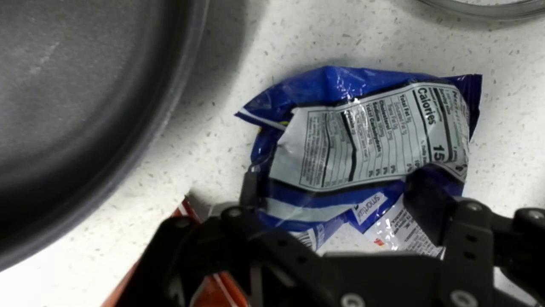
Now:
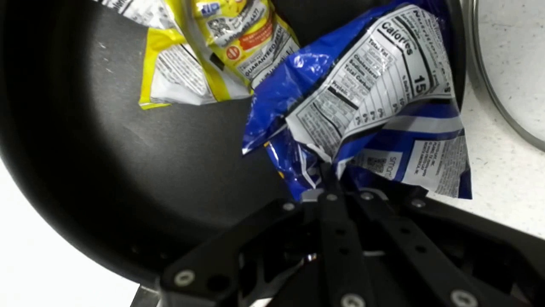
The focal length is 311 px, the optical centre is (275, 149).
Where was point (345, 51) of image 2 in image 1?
moved
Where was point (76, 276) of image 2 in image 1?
out of view
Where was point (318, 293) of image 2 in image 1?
on the gripper
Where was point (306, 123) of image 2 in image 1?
moved
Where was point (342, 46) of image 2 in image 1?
moved
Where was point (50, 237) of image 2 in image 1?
out of view
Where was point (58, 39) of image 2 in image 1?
out of view
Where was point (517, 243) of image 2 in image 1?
on the gripper
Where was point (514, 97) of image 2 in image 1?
out of view
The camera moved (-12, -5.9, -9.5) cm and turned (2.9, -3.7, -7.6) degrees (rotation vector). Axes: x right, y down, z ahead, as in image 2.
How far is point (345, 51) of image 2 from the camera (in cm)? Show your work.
Match in image 1: it moved, so can't triangulate
Estimated depth ≈ 14.4 cm
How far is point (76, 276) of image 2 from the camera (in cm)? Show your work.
Match in image 1: out of view, so can't triangulate
Estimated depth ≈ 26.3 cm
